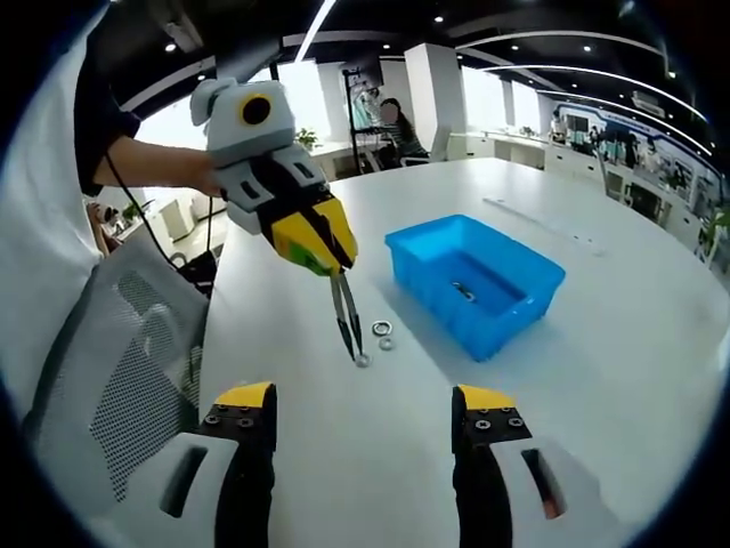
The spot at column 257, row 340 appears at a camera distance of 23.2 cm.
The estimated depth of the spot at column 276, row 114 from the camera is 14.6 cm.
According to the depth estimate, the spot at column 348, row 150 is 201.1 cm from the camera.
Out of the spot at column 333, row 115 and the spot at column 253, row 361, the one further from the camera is the spot at column 333, row 115.
